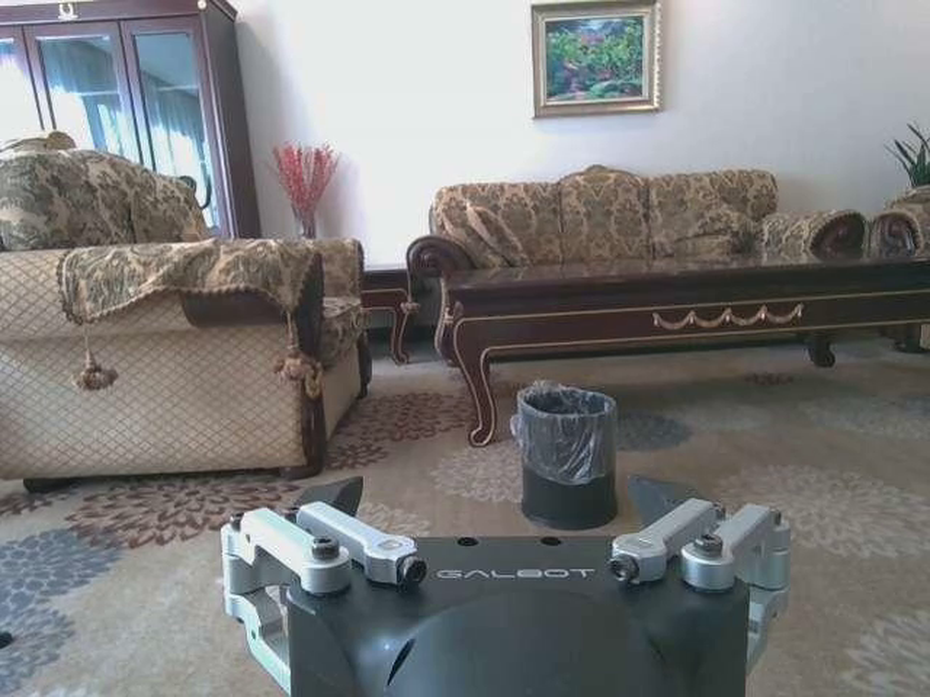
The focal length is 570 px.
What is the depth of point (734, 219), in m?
3.181
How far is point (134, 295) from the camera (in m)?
1.311
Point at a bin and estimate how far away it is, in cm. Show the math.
Pixel: (567, 455)
Edges: (520, 455), (615, 455)
Size in pixels = 615 - 520 = 95 px
True size: about 20.5 cm
Depth = focal length * true size / size in pixels = 570 * 20.5 / 95 = 123.0 cm
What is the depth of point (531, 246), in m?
3.335
